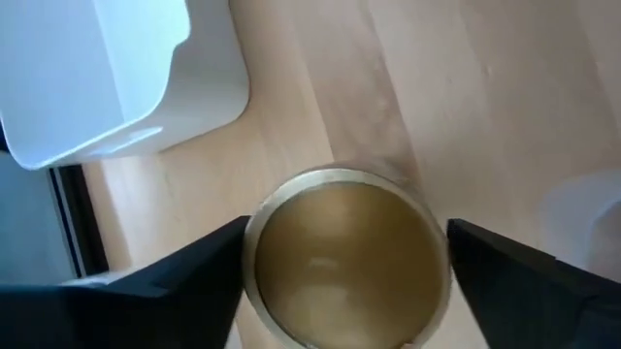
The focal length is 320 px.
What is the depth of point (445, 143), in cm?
17.2
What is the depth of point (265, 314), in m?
0.092
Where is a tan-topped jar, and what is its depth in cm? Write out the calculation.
Position in the image: (342, 254)
Endpoints: (244, 257), (448, 257)
Apparent span = 448 - 244 = 204 px
Actual span ≈ 5.7 cm
Distance = focal length × actual span / apparent span = 320 × 5.7 / 204 = 8.9 cm
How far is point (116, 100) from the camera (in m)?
0.256
